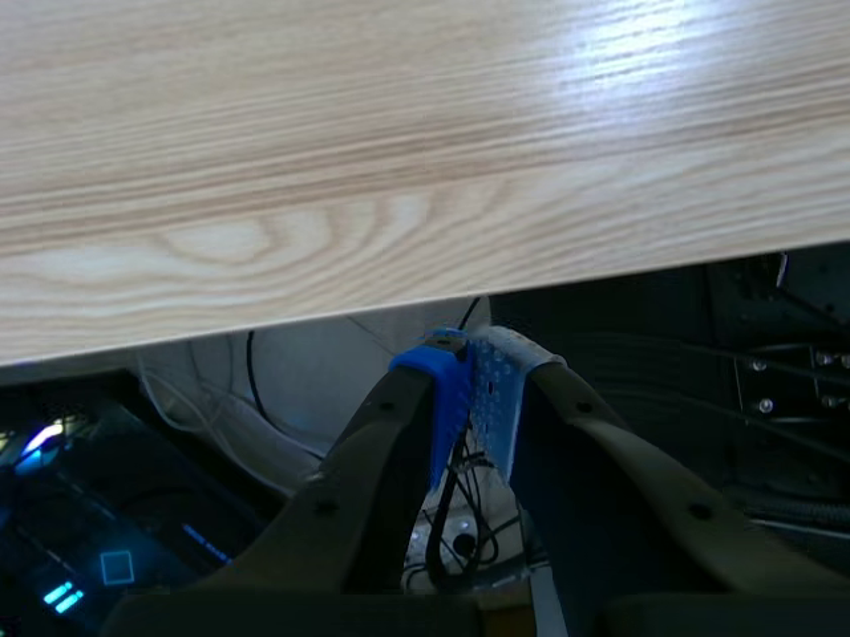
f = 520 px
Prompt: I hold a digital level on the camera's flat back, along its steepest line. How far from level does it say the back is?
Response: 3°

